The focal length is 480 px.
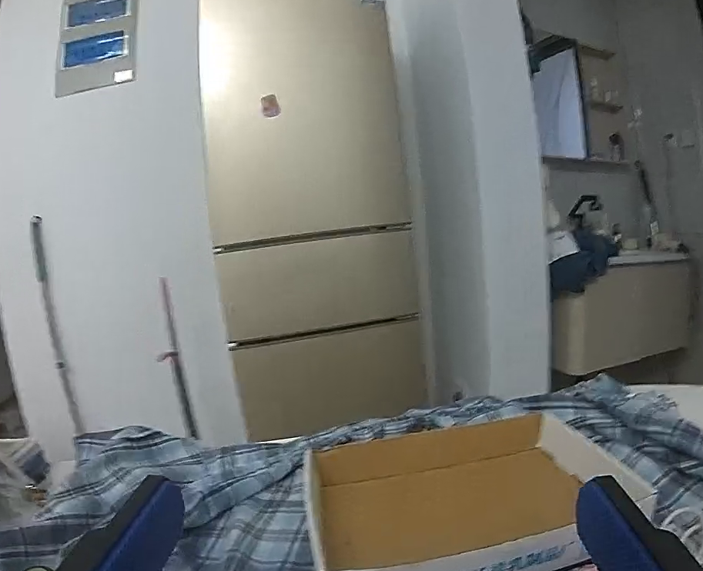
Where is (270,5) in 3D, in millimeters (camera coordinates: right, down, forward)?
(-228, -771, 1117)

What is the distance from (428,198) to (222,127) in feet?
2.895

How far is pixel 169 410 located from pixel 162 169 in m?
0.879

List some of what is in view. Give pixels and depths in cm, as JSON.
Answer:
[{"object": "cardboard box", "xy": [443, 500], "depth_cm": 36.7}]

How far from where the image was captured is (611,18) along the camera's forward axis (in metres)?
1.924

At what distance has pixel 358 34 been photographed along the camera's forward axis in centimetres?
118.2

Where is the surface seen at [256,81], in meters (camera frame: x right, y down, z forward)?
(-0.248, -0.534, 1.134)

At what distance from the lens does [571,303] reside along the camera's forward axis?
1499 millimetres

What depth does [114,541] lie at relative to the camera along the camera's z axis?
0.240 ft

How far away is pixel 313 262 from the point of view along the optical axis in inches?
47.70

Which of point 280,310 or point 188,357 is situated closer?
point 280,310

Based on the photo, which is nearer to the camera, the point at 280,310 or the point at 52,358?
the point at 280,310

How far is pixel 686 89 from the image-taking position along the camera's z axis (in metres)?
1.656

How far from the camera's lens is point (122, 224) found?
154.7 cm

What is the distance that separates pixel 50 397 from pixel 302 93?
1414 mm

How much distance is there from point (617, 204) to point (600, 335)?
0.844 meters

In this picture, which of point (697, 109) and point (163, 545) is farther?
point (697, 109)

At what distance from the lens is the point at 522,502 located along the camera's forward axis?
344 millimetres
